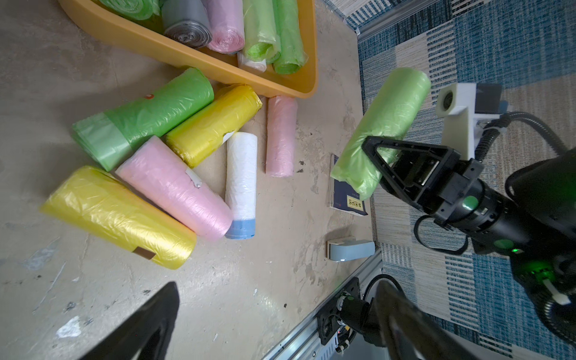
Horizontal move in the image needed to bring the dark blue book to the yellow roll @ (91, 201): left.
The side of the image the pink roll @ (154, 170) must move toward to reach the dark blue book is the right.
toward the yellow roll @ (91, 201), the camera-relative depth direction for the dark blue book: closer
Distance to the camera of the pink roll @ (154, 170), compared with the dark blue book: closer.
